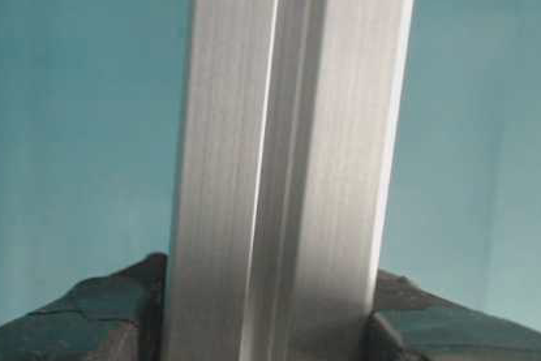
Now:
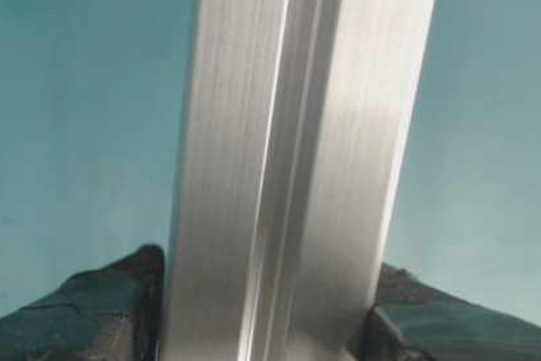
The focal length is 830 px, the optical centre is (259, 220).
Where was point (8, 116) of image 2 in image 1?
[53, 154]
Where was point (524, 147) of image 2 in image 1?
[429, 170]
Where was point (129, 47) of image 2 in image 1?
[141, 103]
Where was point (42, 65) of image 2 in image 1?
[78, 117]
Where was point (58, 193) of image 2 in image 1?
[88, 210]
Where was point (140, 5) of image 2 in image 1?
[149, 74]
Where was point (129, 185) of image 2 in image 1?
[141, 203]
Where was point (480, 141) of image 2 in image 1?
[396, 166]
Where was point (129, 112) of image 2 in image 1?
[141, 150]
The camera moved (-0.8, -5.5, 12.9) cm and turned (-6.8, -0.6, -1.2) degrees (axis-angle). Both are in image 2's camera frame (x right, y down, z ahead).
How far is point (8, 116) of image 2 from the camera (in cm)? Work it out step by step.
Same point in image 1: (53, 154)
Lens distortion: small
Without the rotation = (53, 154) rotated by (6.8, 0.6, 1.2) degrees = (61, 49)
Disparity in y = 49 - 116 = -67 px
Pixels from centre = 49 - 220 = -171 px
Depth = (focal length * move down - pixels from centre * move ahead) / disparity = (830 * (-5.5) - (-171) * 12.9) / (-67) = (-4565 - (-2205.9)) / (-67) = -2359.1 / (-67) = 35.2 cm
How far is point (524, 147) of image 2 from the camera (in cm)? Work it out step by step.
Same point in image 1: (429, 170)
Lens distortion: small
Without the rotation = (429, 170) rotated by (6.8, 0.6, 1.2) degrees = (443, 73)
Disparity in x = 443 - 524 = -81 px
Pixels from centre = 443 - 259 = 184 px
Depth = (focal length * move right - pixels from centre * move ahead) / disparity = (830 * (-0.8) - 184 * 12.9) / (-81) = (-664 - 2373.6) / (-81) = -3037.6 / (-81) = 37.5 cm
